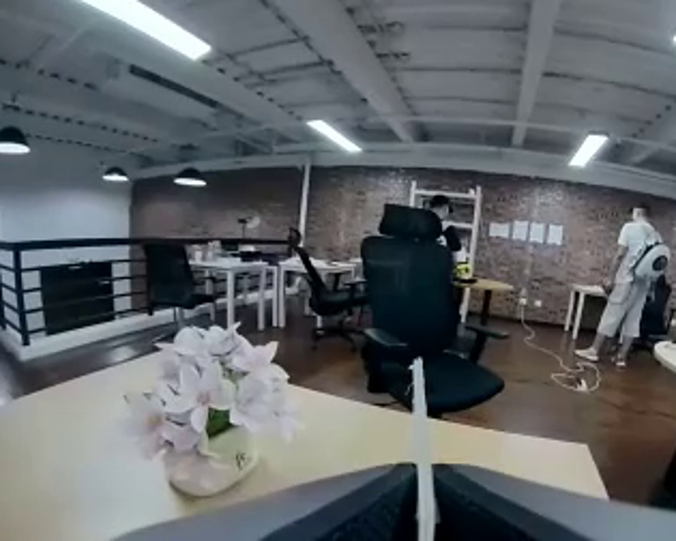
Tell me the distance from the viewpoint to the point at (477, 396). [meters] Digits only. 1.10
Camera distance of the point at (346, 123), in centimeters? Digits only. 435
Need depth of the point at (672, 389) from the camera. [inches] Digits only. 72
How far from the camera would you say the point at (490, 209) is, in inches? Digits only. 170
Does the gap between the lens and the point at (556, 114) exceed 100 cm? yes
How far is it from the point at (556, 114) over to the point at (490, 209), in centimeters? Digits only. 163
